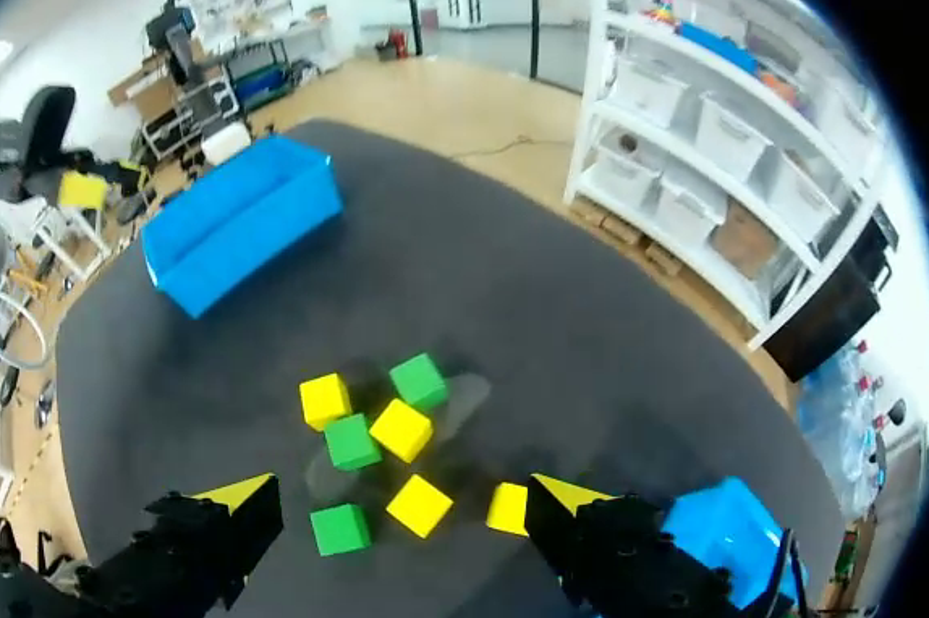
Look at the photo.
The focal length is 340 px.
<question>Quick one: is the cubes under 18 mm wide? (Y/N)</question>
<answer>N.</answer>
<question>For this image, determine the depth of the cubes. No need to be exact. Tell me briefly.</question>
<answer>222 mm, roughly.</answer>
